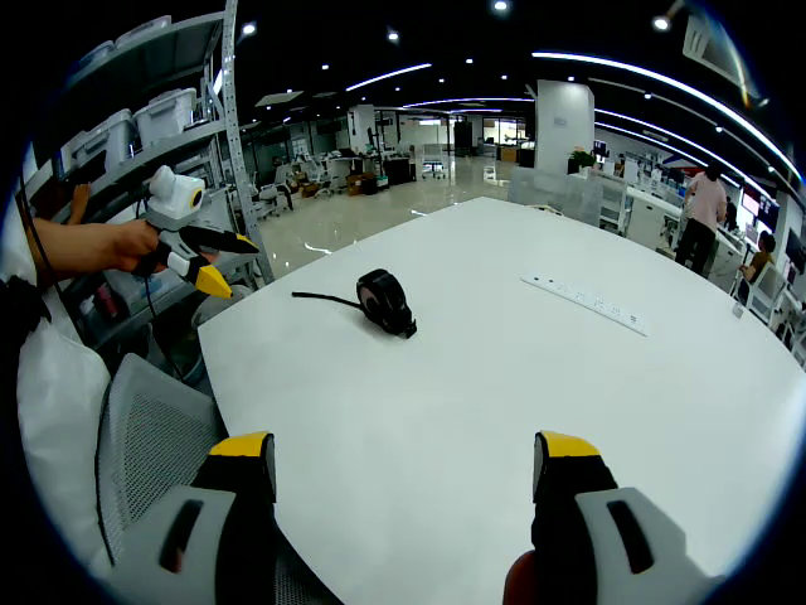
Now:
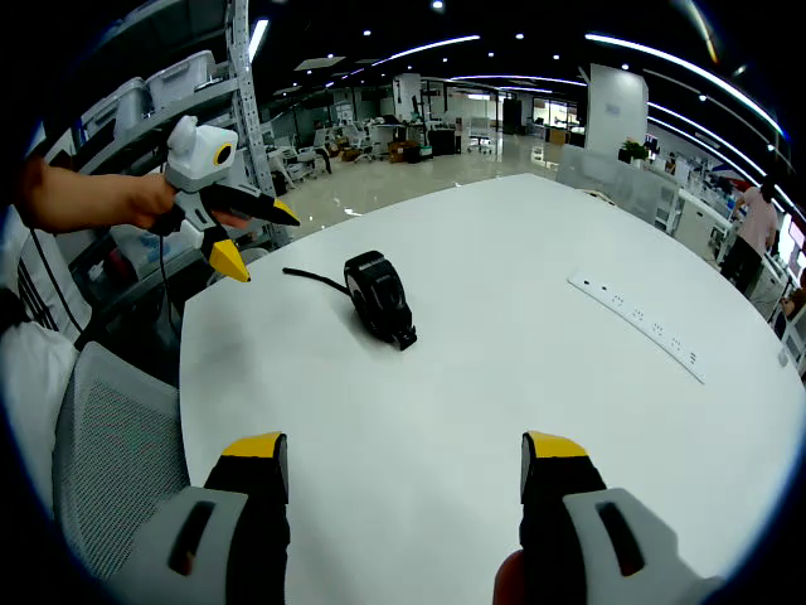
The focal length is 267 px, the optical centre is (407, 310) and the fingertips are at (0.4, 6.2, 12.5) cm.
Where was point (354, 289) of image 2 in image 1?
[368, 297]
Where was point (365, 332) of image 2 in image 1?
[378, 330]
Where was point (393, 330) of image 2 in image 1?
[400, 325]
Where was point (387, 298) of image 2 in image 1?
[395, 300]
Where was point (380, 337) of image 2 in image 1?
[391, 331]
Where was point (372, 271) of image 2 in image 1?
[382, 282]
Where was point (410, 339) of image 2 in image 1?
[411, 330]
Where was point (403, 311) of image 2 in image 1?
[405, 311]
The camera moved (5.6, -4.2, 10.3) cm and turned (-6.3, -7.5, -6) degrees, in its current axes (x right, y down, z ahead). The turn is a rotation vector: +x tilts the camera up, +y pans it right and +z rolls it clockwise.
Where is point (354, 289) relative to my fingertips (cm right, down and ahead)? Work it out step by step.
Match in image 1: (368, 297)
Lens distortion: small
Corrected for the turn = (368, 297) rotated by (6.3, 7.5, 6) degrees = (406, 265)
Shift in x = 406 - 354 = 52 px
Pixels from centre = 406 - 407 = -1 px
Depth = (focal length · move right - pixels from centre · move ahead) / shift = (267 · 5.6 - (-1) · 10.3) / 52 = (1495.2 - (-10.3)) / 52 = 1505.5 / 52 = 29.0 cm
Right of the camera = (x - centre x) · depth / focal length = (354 - 407) · 29.0 / 267 = -5.8 cm
Down from the camera = (y - centre y) · depth / focal length = (289 - 310) · 29.0 / 267 = -2.3 cm
Offset = (right, down, depth) - fingertips = (-5.8, -2.3, 29.0) - (0.4, 6.2, 12.5) = (-6.2, -8.5, 16.5) cm
Would closing now pinch that exact spot? no
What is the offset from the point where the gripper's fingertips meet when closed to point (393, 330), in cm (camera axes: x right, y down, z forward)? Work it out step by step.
Match in image 1: (400, 325)
Lens distortion: small
Corrected for the turn = (400, 325) rotated by (6.3, 7.5, 6) degrees = (435, 297)
Shift in x = 435 - 393 = 42 px
Pixels from centre = 435 - 407 = 28 px
Depth = (focal length · move right - pixels from centre · move ahead) / shift = (267 · 5.6 - 28 · 10.3) / 42 = (1495.2 - 288.4) / 42 = 1206.8 / 42 = 28.7 cm
Right of the camera = (x - centre x) · depth / focal length = (393 - 407) · 28.7 / 267 = -1.5 cm
Down from the camera = (y - centre y) · depth / focal length = (330 - 310) · 28.7 / 267 = 2.1 cm
Offset = (right, down, depth) - fingertips = (-1.5, 2.1, 28.7) - (0.4, 6.2, 12.5) = (-1.9, -4.1, 16.2) cm
Would closing now pinch that exact spot? no
